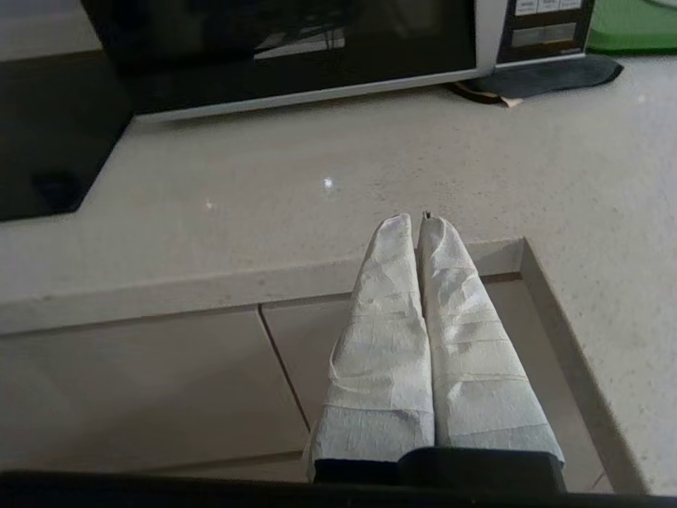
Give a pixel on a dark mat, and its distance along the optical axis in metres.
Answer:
(536, 73), 0.483 metres

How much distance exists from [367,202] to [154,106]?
0.835ft

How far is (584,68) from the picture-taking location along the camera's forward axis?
1.597 ft

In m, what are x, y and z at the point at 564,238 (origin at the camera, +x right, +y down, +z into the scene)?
(0.169, -0.011, 0.331)

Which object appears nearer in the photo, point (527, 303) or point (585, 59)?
point (527, 303)

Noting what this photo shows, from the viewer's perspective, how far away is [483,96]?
0.49 metres

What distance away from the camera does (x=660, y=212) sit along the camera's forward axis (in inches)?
13.32

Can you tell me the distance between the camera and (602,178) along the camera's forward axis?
0.38 metres

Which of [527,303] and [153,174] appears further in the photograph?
[153,174]

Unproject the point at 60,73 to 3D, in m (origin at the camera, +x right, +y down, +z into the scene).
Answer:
(-0.410, -0.266, 0.696)

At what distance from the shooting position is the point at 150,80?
0.46m

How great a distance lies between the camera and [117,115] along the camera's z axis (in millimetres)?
560

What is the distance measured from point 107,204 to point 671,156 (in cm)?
51.3

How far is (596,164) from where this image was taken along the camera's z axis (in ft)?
1.28

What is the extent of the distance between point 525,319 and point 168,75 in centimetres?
40.5

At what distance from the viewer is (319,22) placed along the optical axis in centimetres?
43.8

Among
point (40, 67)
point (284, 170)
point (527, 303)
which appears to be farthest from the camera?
point (40, 67)

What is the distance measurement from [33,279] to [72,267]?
30mm
